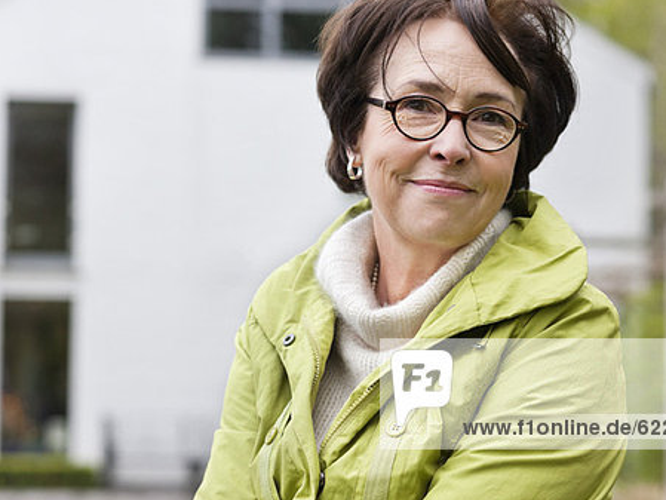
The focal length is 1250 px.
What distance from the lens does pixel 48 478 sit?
49.0 ft

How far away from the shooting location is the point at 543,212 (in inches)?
70.3

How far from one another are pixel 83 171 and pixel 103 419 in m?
3.16

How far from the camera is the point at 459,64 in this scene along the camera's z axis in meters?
1.73

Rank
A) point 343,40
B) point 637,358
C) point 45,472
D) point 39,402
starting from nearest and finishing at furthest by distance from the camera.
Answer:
point 343,40
point 637,358
point 45,472
point 39,402

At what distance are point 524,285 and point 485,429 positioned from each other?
194 mm

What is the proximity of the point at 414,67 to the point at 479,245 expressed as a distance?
27 cm

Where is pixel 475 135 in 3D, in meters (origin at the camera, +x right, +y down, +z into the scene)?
(0.20, -0.16, 1.74)

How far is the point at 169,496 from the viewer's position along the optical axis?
14650 millimetres

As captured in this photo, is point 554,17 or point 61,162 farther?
point 61,162

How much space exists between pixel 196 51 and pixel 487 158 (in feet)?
47.9

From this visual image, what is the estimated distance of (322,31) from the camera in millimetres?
1982

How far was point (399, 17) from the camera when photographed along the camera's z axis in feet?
5.86

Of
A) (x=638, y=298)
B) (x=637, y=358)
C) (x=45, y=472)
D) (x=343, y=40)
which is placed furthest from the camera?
(x=45, y=472)

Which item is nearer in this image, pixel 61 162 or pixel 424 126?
pixel 424 126

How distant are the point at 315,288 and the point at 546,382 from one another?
471 mm

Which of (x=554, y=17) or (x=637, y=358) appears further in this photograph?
(x=637, y=358)

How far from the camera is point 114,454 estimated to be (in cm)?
1524

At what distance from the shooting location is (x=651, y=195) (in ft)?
50.9

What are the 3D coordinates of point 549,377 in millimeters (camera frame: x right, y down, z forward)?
(272, 160, 1585)

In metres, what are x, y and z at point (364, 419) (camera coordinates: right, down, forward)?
(0.04, 0.23, 1.70)

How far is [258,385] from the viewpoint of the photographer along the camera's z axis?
1.90 m

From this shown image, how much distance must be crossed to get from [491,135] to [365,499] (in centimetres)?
53
